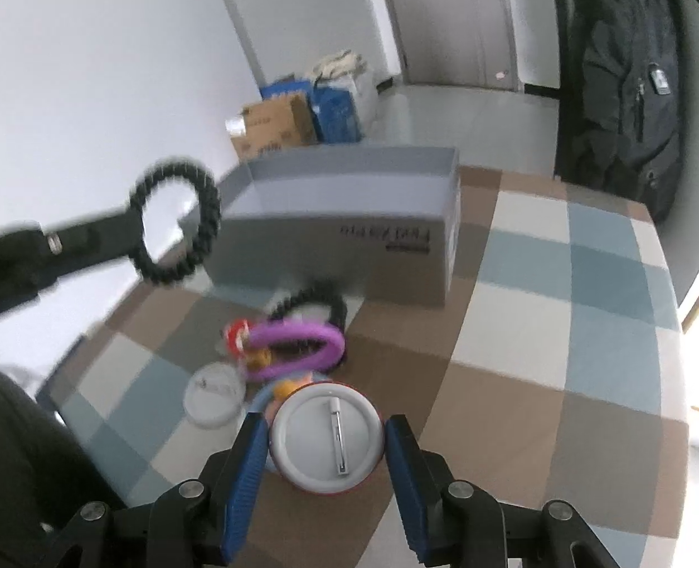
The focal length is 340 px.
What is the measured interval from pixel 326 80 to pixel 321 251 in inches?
56.29

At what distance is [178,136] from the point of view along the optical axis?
100.5 cm

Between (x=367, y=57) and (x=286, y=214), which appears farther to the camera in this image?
(x=367, y=57)

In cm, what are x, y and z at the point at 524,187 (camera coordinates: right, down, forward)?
(16.2, -9.5, 28.2)

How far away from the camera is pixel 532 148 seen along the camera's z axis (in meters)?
1.265

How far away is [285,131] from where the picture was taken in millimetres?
1091

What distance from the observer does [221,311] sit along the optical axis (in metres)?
0.238

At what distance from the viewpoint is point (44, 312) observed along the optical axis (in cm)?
70.5

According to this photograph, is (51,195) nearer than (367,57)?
Yes

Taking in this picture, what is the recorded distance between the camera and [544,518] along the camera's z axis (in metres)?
0.058

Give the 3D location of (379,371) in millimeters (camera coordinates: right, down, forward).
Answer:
(16, 46, 177)

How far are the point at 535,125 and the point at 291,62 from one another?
1240 millimetres

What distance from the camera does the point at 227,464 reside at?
8.0 centimetres

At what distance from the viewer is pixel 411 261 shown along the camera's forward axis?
0.183 m

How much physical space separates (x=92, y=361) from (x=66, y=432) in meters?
0.071

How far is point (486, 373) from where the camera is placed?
16.3 cm

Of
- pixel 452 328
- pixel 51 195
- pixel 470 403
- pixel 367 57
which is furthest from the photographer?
pixel 367 57

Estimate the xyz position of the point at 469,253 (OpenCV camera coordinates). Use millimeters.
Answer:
(83, -23, 231)

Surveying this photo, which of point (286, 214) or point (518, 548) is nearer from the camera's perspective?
point (518, 548)

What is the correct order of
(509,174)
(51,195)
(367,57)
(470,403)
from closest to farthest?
(470,403) < (509,174) < (51,195) < (367,57)

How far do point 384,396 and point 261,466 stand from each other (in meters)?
0.084

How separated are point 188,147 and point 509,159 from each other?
1.196 m

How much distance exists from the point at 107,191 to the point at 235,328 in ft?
3.211
